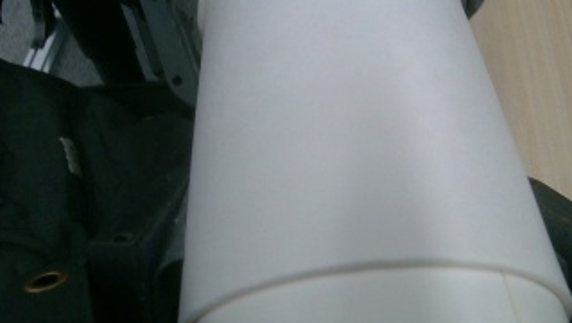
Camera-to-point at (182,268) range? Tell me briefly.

It's 3 inches away.

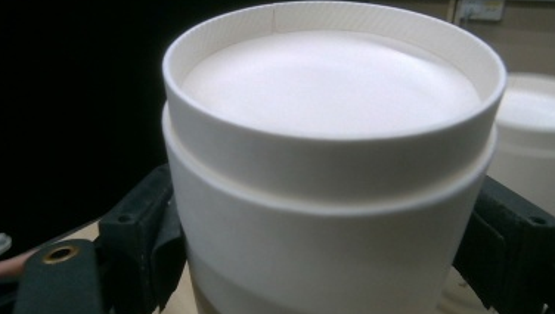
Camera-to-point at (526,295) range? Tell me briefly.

It's 3 inches away.

